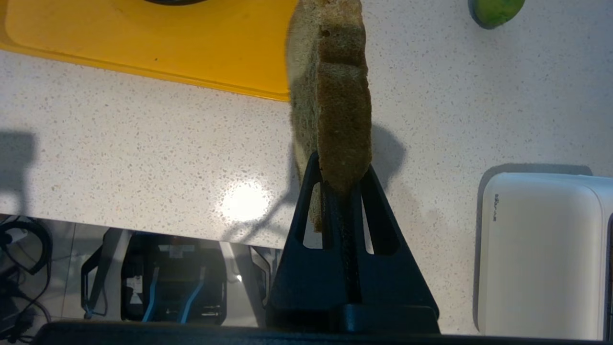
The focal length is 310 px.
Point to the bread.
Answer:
[331, 95]

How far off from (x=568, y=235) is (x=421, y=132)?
19.3cm

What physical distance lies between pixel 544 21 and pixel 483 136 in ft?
0.610

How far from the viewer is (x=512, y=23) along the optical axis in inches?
16.68

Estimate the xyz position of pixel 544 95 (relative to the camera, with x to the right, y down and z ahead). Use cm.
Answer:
(33.4, -10.9, 42.9)

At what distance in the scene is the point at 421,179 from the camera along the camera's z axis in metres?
0.413

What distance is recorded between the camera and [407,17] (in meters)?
0.408

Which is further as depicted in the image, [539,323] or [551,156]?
[551,156]

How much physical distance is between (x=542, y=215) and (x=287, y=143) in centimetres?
29.3

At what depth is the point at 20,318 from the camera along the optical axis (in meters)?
1.151

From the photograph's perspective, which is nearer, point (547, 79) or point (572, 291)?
point (572, 291)

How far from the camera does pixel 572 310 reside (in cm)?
28.5

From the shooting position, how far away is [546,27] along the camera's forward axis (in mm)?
429

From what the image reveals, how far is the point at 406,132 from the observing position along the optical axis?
41.0 cm

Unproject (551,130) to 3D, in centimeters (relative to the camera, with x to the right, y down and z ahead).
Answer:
(34.5, -6.1, 43.1)

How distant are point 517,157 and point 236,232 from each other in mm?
399

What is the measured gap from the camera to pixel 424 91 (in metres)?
0.412

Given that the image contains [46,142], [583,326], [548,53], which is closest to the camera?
[583,326]

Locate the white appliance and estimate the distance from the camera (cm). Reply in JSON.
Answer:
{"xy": [541, 253], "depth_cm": 31.5}
